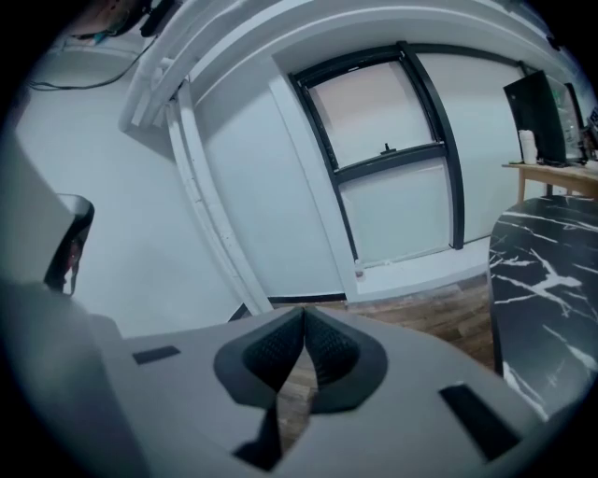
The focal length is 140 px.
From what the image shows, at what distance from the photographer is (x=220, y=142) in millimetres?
808

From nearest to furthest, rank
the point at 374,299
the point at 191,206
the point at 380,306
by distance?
the point at 380,306
the point at 374,299
the point at 191,206

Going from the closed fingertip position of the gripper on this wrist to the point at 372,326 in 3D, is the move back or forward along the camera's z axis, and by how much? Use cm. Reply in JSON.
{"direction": "back", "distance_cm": 3.6}

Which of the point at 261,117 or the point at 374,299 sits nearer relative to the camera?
the point at 261,117

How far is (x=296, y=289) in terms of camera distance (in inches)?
44.30

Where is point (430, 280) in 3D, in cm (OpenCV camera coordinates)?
(84.4, 29.8, 73.7)

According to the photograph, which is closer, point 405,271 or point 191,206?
point 405,271

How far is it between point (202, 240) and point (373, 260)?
1.515m

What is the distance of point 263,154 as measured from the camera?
773 mm

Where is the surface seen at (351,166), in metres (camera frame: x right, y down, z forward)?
(0.332, -0.494, 0.908)

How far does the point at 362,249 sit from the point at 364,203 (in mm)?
398

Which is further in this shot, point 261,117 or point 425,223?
point 425,223

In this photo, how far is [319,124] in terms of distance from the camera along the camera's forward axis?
2.799ft

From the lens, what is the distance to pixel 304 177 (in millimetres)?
767

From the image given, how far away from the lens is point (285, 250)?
0.999 m

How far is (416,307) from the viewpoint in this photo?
2.283 ft

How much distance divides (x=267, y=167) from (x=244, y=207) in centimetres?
33.9

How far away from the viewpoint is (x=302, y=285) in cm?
108.7

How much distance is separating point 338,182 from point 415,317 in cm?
103.0

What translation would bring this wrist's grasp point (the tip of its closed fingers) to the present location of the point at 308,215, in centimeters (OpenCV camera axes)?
(3.2, -18.2, 74.0)

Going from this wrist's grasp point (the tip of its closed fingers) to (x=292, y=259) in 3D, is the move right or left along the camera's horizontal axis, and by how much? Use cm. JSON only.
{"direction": "left", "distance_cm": 7.8}

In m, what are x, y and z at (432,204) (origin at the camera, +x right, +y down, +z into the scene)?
(0.972, -0.240, 0.844)

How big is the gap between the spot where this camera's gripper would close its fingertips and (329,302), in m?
1.093

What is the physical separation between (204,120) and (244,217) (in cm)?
86.3

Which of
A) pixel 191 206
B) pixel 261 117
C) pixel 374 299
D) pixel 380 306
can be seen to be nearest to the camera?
pixel 261 117

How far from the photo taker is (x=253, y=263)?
1.149 m

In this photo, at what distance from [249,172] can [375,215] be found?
961 millimetres
